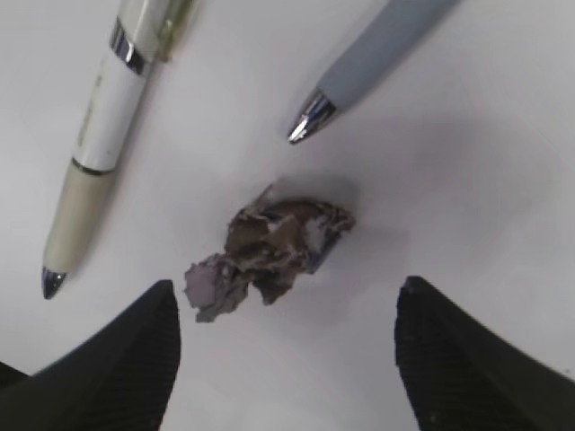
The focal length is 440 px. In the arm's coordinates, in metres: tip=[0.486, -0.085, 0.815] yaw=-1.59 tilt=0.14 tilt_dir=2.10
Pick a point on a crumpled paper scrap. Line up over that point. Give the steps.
Crumpled paper scrap: pixel (270, 247)
Where the gripper would land: (286, 283)
Gap right in the picture ~ -0.005 m
Gap up in the picture ~ 0.010 m
Picture right, in the arm's axes = (cos(yaw), sin(yaw)) = (cos(-1.59), sin(-1.59)) = (-0.019, -1.000)
Picture up, in the arm's axes = (-sin(yaw), cos(yaw)) = (1.000, -0.019)
Move = gap right * picture right + gap up * picture up = -0.005 * (-0.019, -1.000) + 0.010 * (1.000, -0.019) = (0.010, 0.005) m
Goal = tip + move = (0.486, -0.085) + (0.010, 0.005) = (0.496, -0.080) m
Distance to move = sqrt(0.010**2 + 0.005**2) = 0.011 m
Lined up before the move (within 0.02 m)? 0.011 < 0.02, so yes
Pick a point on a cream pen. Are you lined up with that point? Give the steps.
Cream pen: pixel (103, 135)
Where the gripper would land: (286, 283)
Gap right in the picture ~ -0.052 m
Gap up in the picture ~ 0.037 m
Picture right, in the arm's axes = (cos(yaw), sin(yaw)) = (cos(-1.59), sin(-1.59)) = (-0.019, -1.000)
Picture up, in the arm's axes = (-sin(yaw), cos(yaw)) = (1.000, -0.019)
Move = gap right * picture right + gap up * picture up = -0.052 * (-0.019, -1.000) + 0.037 * (1.000, -0.019) = (0.038, 0.051) m
Goal = tip + move = (0.486, -0.085) + (0.038, 0.051) = (0.524, -0.034) m
Distance to move = sqrt(0.038**2 + 0.051**2) = 0.064 m
Lined up (within 0.02 m)? 0.064 >= 0.02, so no
